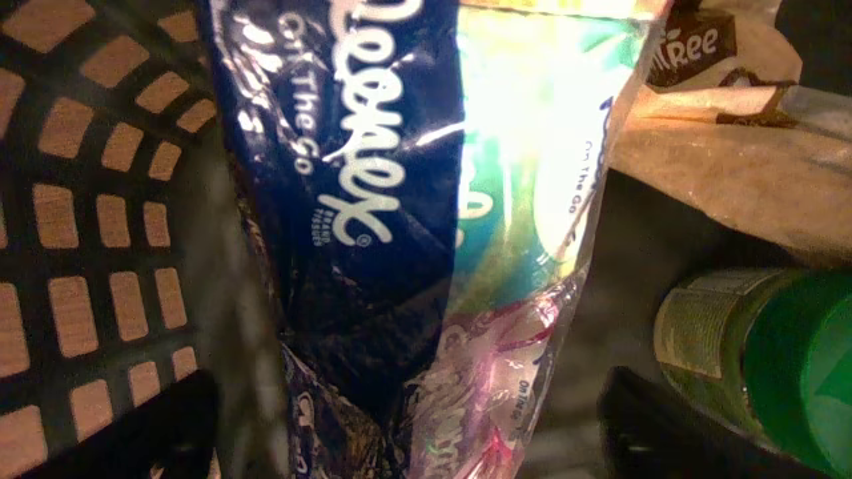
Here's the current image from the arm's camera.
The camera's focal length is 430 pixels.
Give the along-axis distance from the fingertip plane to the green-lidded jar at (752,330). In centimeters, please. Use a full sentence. The fingertips would come level with the green-lidded jar at (752,330) after a forward move of 5.1 cm.
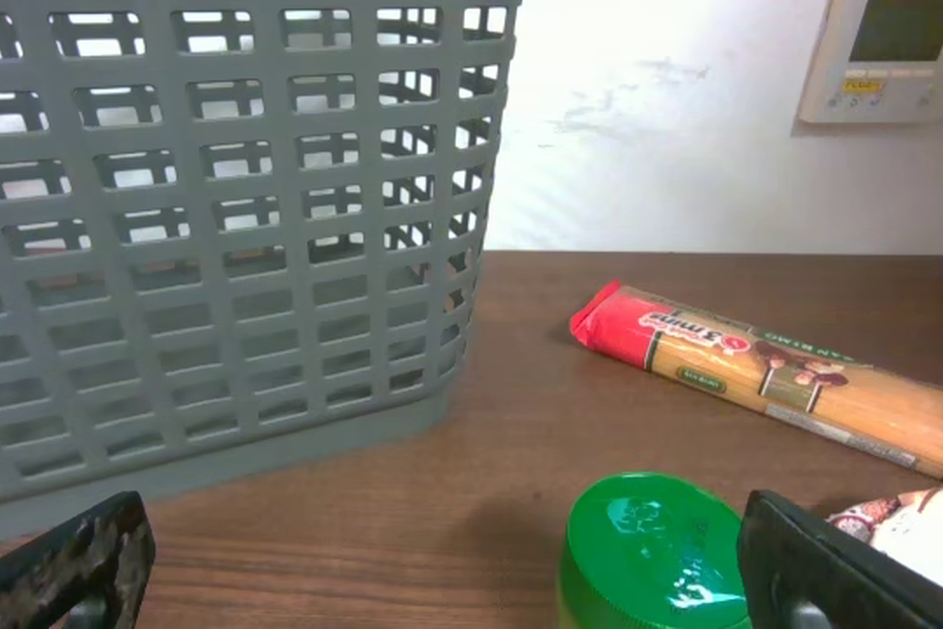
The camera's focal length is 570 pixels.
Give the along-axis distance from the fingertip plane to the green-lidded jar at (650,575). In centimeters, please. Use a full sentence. The fingertips would come level with the green-lidded jar at (650,575) after a forward move of 5.8 cm.
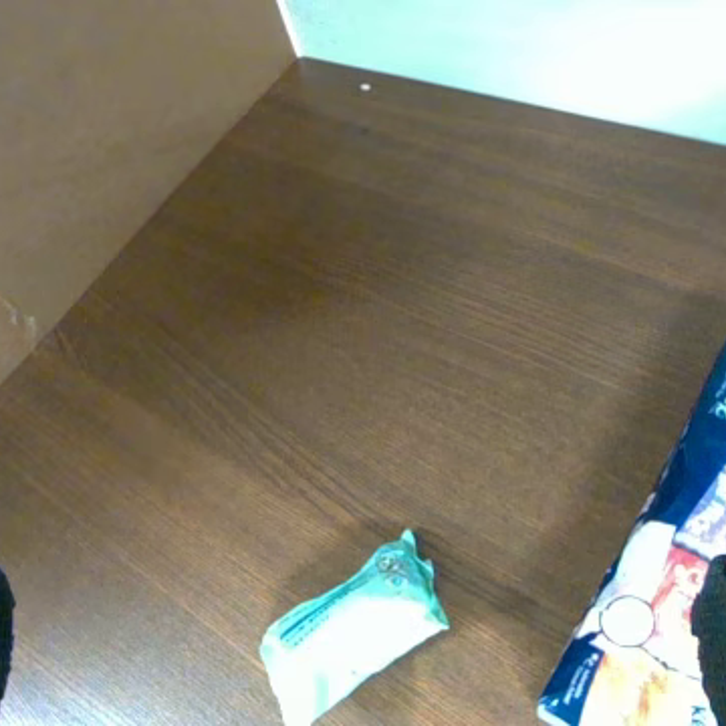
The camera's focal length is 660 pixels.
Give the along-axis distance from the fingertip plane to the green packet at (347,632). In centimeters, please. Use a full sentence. The fingertips would come level with the green packet at (347,632) after a forward move of 19.6 cm.
